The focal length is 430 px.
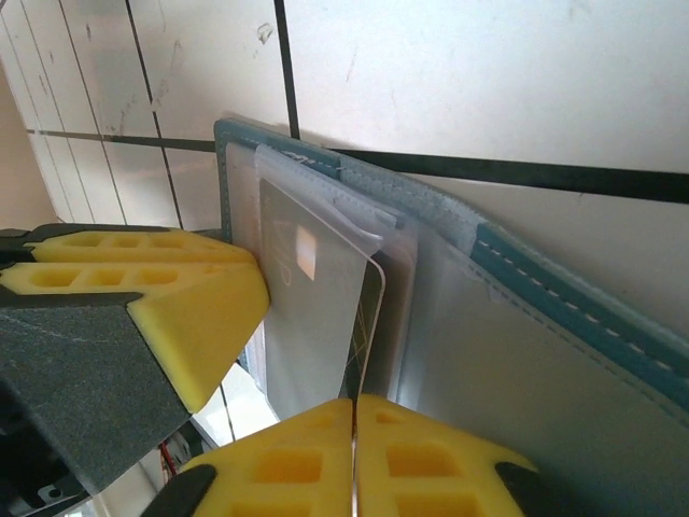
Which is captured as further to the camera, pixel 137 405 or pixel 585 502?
pixel 137 405

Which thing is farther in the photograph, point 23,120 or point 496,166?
point 23,120

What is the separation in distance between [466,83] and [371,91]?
0.022 metres

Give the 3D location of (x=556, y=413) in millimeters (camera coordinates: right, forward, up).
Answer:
(35, 70, -25)

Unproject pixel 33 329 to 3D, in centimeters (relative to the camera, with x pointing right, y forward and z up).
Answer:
(-6.6, 9.0, -1.4)

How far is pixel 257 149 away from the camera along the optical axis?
4.63 inches

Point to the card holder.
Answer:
(561, 291)

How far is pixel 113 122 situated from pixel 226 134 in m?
0.129

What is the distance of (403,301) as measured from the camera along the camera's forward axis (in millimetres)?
89

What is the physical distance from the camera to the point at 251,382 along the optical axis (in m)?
0.195

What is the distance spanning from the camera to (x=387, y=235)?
0.279ft

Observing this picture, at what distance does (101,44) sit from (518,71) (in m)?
0.210

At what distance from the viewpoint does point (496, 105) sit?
0.226ft

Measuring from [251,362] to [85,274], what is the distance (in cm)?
7.5

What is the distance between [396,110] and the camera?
0.084 m

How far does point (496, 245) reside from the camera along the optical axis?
0.073 m

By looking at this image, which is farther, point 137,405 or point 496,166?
point 137,405

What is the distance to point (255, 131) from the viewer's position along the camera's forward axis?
0.398ft
